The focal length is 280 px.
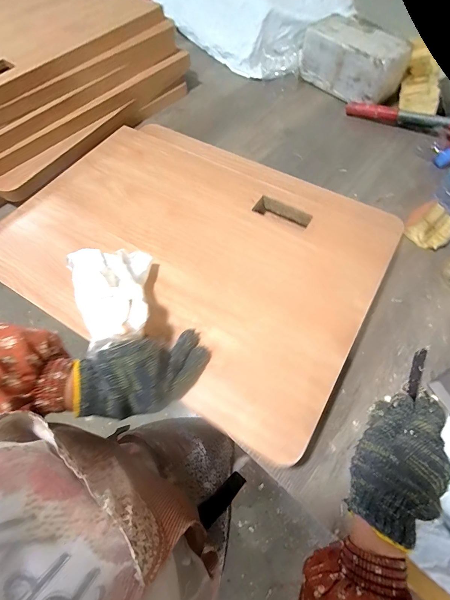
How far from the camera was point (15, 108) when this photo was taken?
0.518 m

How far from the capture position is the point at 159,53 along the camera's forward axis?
642 millimetres

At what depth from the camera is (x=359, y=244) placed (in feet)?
1.414

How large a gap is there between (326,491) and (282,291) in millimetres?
258

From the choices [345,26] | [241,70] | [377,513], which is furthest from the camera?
[241,70]

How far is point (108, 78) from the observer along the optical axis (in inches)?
23.39

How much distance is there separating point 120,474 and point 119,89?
2.313ft

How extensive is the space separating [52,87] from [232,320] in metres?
0.552

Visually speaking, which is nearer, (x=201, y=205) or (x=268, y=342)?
(x=268, y=342)

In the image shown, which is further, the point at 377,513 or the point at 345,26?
the point at 345,26

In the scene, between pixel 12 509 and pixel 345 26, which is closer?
pixel 12 509

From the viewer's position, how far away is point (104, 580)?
0.563 ft

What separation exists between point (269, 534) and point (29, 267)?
111.4 centimetres

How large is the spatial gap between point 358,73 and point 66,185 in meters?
0.649

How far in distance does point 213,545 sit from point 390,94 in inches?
37.28

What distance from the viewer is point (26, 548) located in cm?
16.8

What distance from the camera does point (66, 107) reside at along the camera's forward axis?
1.866 feet

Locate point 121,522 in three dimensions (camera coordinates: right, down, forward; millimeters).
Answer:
(-78, 169, 205)

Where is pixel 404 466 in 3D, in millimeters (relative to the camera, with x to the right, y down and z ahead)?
(154, 144, 228)

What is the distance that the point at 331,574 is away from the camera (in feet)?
0.764

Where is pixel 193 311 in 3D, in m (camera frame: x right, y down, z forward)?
(-0.044, 0.018, 0.395)

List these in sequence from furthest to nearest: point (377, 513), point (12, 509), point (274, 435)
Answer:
point (274, 435)
point (377, 513)
point (12, 509)

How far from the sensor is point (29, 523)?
0.583 ft
